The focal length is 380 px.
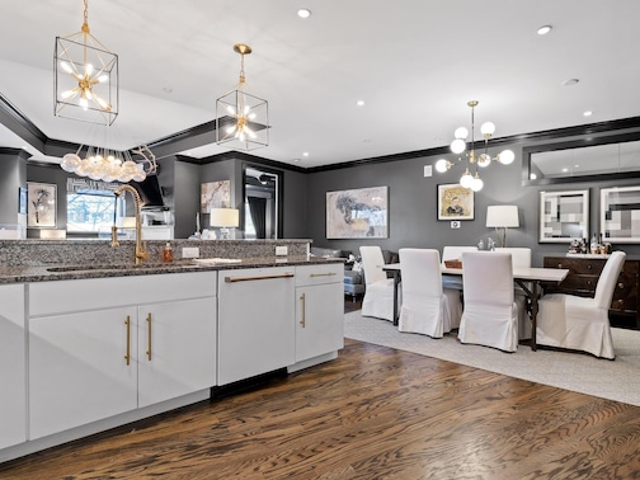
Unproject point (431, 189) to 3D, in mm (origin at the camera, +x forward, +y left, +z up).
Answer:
(6525, -1978, 886)

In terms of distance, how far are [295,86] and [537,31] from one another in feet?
7.38

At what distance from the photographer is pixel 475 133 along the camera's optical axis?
5.46 meters

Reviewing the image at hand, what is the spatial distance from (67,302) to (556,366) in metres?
3.52

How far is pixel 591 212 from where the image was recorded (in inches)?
191

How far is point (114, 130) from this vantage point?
6149 millimetres

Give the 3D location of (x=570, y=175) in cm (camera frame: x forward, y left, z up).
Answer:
(501, -350, 89)

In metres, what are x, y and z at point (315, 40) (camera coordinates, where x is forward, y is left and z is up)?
(2.97, 0.03, 1.58)

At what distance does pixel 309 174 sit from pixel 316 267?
5668 millimetres

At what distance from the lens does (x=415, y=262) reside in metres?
4.09

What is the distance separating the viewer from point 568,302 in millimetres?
3450

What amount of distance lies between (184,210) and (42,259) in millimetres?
5225

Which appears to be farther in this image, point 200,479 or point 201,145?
point 201,145

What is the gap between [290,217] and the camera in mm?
8265

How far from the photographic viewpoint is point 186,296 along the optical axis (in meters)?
2.36

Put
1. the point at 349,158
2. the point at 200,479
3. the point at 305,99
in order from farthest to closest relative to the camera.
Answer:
the point at 349,158, the point at 305,99, the point at 200,479

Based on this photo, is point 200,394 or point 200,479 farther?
point 200,394

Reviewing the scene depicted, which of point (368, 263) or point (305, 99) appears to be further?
point (368, 263)

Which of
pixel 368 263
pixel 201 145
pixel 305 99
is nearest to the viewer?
pixel 305 99

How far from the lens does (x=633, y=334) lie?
4017mm

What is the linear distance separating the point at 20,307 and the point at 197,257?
1.27 meters

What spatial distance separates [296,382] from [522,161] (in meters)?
4.70

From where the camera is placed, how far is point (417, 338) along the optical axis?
3.98m
